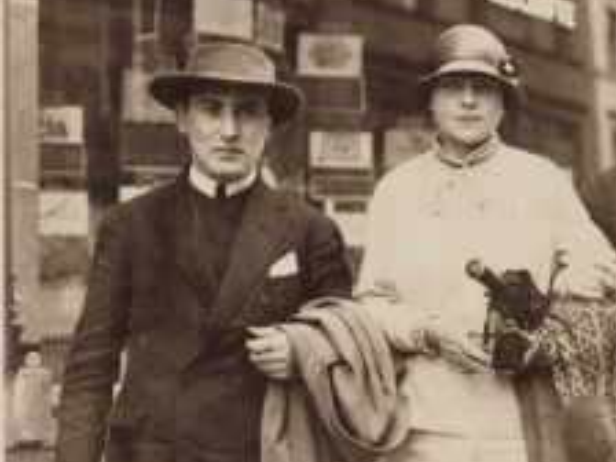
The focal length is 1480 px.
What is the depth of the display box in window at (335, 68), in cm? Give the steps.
Opposite edges: (331, 32), (331, 112)
Actual span ≈ 21.6 cm
Apparent span = 112 − 32 = 80 px
Depth = focal length × actual span / apparent span = 1480 × 21.6 / 80 = 399.6 cm
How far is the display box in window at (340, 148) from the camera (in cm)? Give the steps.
Opposite edges: (308, 150), (373, 151)
Actual span ≈ 17.7 cm
Apparent span = √((373 − 308)² + (151 − 150)²) = 65 px
Depth = focal length × actual span / apparent span = 1480 × 17.7 / 65 = 403.0 cm
